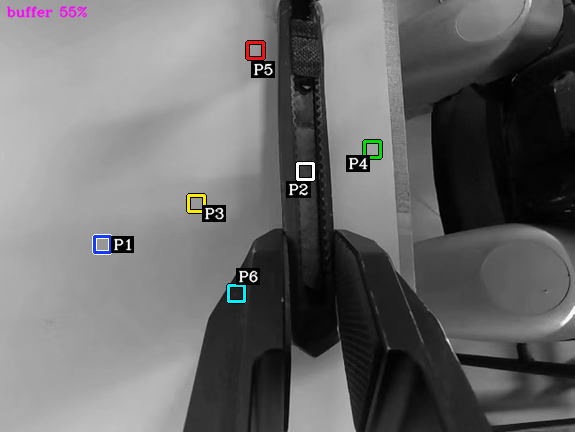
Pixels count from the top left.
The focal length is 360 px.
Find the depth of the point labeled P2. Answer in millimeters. ~101 mm.
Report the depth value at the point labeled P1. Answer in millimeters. ~105 mm.
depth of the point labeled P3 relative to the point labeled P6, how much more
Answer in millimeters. ~42 mm.
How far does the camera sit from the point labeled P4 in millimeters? ~128 mm.
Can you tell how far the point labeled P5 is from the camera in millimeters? ~128 mm.
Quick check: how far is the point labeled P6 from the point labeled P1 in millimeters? ~58 mm.
